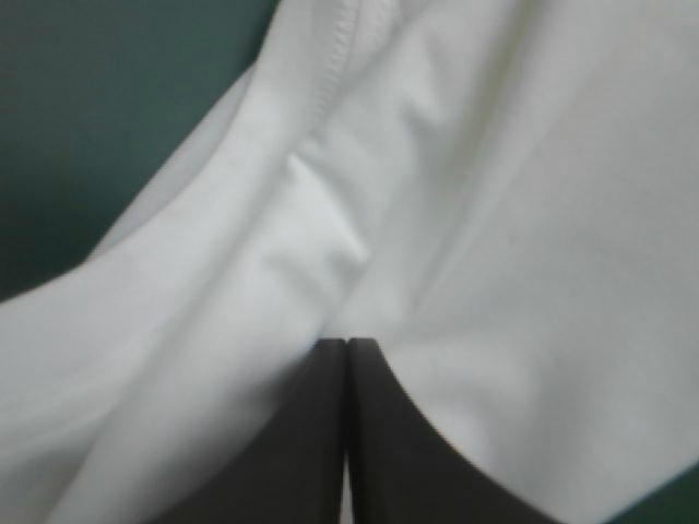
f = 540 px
the spot at x=397, y=390 depth estimate: 9.2 centimeters
lens-to-spot at x=402, y=429 distance: 8.0 centimeters
the spot at x=356, y=212 distance to camera: 13.4 centimeters
estimated depth of the spot at x=617, y=397: 16.2 centimeters
depth to the spot at x=184, y=215: 12.2 centimeters
